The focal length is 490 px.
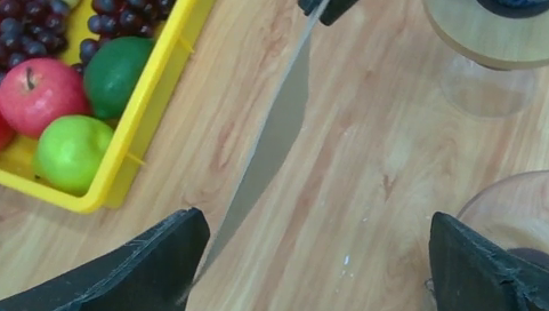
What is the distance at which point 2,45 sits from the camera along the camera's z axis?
1.643 feet

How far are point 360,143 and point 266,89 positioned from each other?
11.0cm

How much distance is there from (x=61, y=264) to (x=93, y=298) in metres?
0.44

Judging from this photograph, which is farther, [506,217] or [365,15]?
[365,15]

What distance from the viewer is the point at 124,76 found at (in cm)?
46.1

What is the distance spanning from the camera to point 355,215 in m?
0.43

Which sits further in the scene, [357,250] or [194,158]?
[194,158]

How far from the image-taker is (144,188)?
0.49 m

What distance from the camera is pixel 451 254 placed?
0.12 metres

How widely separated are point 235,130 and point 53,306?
406 mm

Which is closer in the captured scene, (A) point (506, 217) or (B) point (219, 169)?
(A) point (506, 217)

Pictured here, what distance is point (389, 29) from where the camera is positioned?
1.576 feet

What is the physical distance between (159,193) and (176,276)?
367mm

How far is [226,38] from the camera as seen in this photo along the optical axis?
0.52 meters

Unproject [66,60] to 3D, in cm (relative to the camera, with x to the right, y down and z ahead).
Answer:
(-22.2, -10.2, 55.2)

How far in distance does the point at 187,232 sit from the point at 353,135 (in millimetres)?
335

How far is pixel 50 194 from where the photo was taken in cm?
43.5

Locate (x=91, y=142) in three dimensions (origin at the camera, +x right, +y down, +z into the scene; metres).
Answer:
(-0.159, -0.011, 0.447)

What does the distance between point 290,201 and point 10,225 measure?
0.933ft

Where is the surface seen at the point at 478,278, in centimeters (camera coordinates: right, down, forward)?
(4.3, 2.6, 9.9)

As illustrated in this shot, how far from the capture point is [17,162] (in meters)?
0.52

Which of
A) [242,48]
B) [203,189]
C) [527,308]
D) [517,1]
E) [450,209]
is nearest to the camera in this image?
[527,308]

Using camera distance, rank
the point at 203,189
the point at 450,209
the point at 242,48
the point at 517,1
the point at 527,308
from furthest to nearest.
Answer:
the point at 242,48
the point at 203,189
the point at 450,209
the point at 517,1
the point at 527,308
